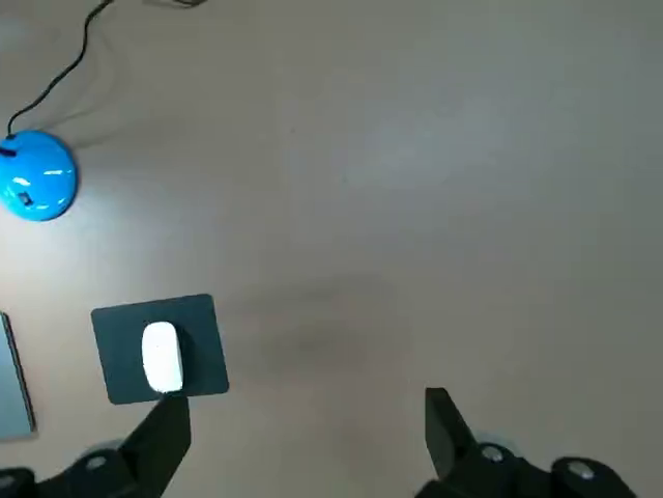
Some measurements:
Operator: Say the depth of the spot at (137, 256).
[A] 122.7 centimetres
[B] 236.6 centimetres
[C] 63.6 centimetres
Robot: [C]
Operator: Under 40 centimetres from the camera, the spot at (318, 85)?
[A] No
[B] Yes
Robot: [A]
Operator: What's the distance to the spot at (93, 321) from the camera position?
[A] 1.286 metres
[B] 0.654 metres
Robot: [B]
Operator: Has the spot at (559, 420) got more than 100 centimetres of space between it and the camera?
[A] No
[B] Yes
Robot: [A]
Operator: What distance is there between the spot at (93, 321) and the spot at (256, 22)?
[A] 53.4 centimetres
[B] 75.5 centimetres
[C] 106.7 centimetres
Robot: [A]
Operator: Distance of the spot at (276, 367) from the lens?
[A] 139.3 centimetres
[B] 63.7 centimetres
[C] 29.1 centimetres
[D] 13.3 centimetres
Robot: [B]
